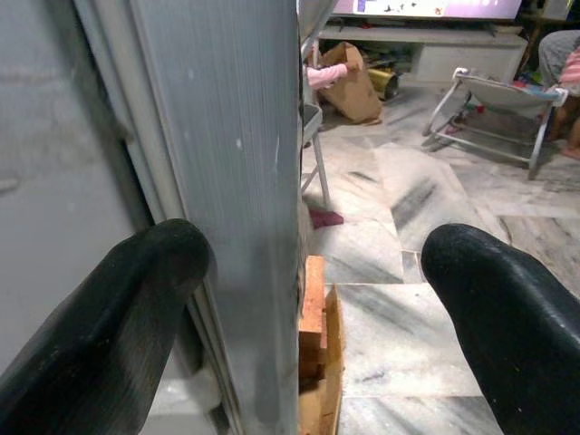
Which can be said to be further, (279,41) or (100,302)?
(279,41)

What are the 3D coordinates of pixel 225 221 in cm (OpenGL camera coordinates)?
(-1.8, -0.1, -10.2)

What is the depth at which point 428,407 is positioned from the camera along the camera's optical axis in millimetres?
805

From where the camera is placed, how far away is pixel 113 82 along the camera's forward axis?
0.269 ft

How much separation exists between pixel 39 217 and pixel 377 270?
1.016 meters

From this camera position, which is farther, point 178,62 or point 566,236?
point 566,236

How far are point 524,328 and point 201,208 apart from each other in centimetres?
7.6

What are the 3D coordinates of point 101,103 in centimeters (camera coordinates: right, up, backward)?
(-4.5, 2.7, -8.8)

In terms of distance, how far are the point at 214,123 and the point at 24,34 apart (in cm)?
3.9

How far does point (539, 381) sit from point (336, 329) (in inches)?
33.33

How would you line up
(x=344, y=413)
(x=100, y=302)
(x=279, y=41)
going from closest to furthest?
1. (x=100, y=302)
2. (x=279, y=41)
3. (x=344, y=413)

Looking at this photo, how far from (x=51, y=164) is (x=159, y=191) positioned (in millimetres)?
30

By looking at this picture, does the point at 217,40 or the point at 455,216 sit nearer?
the point at 217,40

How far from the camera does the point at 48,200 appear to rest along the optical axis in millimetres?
86

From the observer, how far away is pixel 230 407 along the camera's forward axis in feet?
0.580

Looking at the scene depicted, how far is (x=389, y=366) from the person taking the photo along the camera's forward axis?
0.862 metres

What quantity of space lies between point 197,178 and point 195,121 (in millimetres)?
15

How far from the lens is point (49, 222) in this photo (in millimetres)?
90

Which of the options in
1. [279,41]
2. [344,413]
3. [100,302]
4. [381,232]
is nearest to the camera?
[100,302]

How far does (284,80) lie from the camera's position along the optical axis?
0.090 meters

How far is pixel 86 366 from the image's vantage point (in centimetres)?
5.7

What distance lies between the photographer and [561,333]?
58 mm

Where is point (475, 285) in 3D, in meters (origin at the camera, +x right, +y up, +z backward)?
(0.040, -0.015, -0.080)
